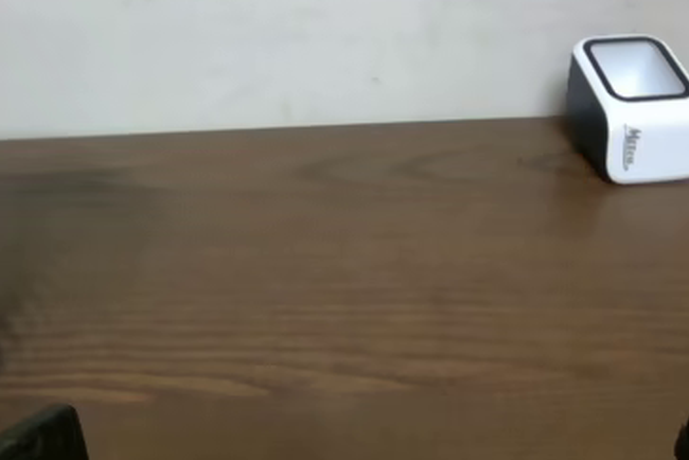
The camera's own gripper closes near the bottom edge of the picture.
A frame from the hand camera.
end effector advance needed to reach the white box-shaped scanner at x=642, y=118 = 39.0 centimeters.
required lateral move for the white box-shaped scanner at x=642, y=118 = Right.
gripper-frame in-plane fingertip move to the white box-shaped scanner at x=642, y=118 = 20.5 centimeters right, 6.3 centimeters down.
